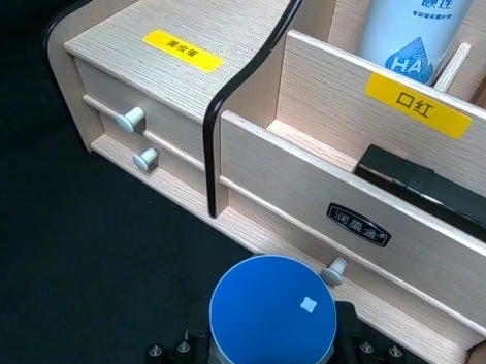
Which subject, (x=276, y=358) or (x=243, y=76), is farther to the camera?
(x=243, y=76)

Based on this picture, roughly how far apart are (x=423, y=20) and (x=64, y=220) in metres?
0.228

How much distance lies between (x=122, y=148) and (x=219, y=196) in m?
0.091

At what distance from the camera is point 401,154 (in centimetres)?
21.3

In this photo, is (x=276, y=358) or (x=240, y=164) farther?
(x=240, y=164)

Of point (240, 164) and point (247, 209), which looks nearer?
point (240, 164)

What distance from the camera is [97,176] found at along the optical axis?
278 millimetres

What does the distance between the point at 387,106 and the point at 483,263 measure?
0.282ft

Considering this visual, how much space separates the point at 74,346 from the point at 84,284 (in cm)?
3.4

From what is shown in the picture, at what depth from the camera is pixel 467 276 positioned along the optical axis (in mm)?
161

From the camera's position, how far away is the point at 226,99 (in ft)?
0.624

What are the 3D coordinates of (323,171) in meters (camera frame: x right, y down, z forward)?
(0.034, -0.004, 0.173)

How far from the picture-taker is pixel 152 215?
0.261 meters

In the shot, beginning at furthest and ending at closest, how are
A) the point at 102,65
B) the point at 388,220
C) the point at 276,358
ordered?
the point at 102,65, the point at 388,220, the point at 276,358

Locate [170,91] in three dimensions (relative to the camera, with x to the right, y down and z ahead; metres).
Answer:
(-0.037, -0.047, 0.211)

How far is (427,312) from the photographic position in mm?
203

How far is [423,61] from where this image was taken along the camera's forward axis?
7.60 inches

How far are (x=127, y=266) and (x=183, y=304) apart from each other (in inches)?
1.62

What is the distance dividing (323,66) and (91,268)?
17.2 centimetres

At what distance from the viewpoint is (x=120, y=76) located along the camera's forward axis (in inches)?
8.62

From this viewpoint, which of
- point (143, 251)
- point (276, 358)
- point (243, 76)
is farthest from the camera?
point (143, 251)

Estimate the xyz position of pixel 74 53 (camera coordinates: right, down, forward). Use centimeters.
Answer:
(-9.4, -7.2, 23.1)

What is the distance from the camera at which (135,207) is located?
0.264 meters
